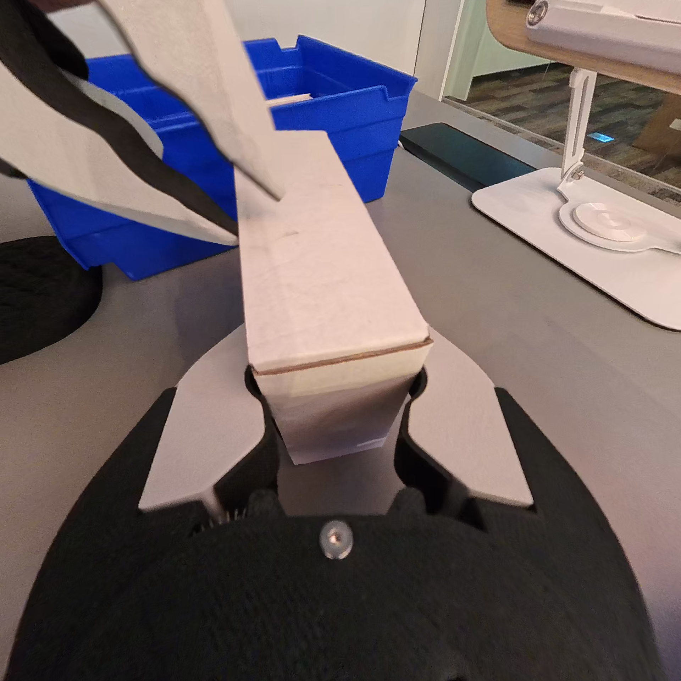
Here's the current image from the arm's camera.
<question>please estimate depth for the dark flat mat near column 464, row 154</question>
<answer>387 millimetres.</answer>
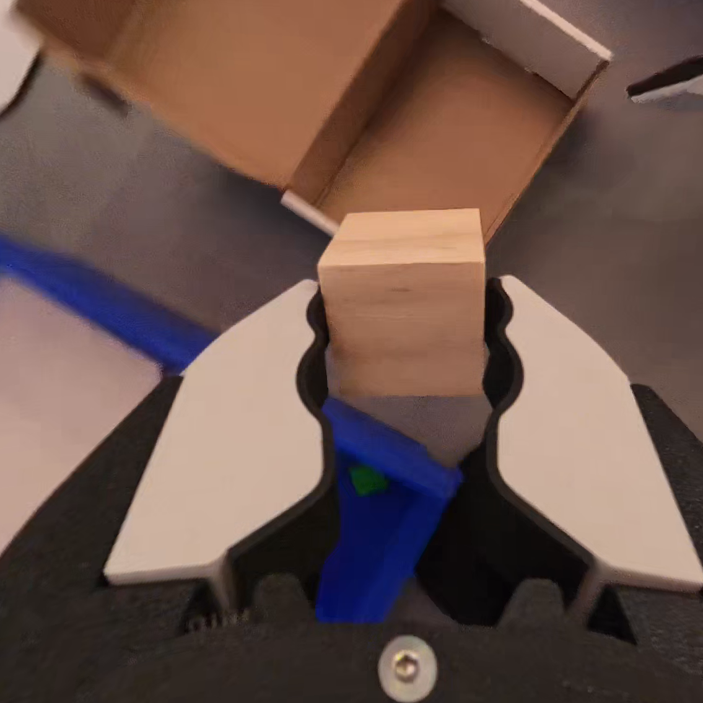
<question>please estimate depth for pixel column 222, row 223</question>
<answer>327 millimetres.</answer>
